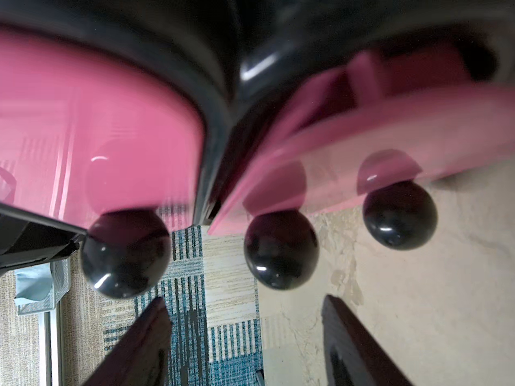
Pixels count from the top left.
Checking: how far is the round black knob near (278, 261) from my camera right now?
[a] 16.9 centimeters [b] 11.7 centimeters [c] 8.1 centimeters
[b]
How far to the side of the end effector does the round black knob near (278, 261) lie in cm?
right 1.3 centimeters
